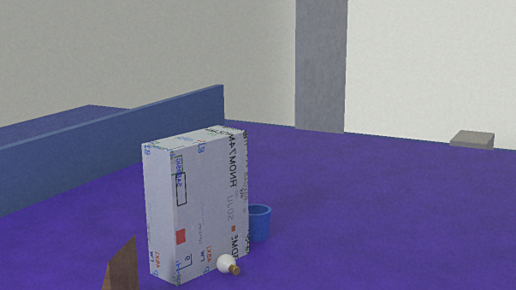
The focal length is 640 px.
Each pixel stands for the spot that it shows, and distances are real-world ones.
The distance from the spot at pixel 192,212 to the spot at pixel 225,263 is 85 mm.
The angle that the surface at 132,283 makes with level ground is 90°.
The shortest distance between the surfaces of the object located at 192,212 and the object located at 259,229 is 29 mm.
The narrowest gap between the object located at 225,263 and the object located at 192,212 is 6 mm.
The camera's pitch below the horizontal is 15°.
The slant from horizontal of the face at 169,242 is 90°.
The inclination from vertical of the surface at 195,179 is 0°.
